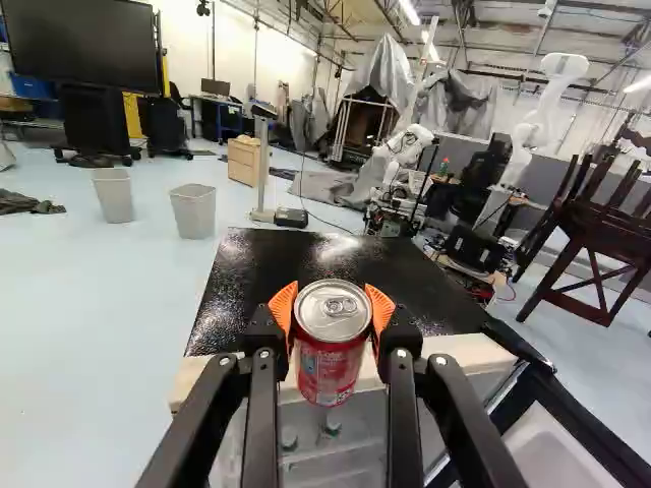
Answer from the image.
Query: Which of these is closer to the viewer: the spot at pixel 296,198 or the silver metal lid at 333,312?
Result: The silver metal lid at 333,312.
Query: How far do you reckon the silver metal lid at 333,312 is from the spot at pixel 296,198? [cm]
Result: 335.2 centimetres.
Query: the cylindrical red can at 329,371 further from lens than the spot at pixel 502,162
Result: No.
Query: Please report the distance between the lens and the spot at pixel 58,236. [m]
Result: 1.662 metres.
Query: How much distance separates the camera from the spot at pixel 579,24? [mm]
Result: 4721 millimetres.
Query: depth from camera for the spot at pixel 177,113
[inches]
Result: 150.2 inches.
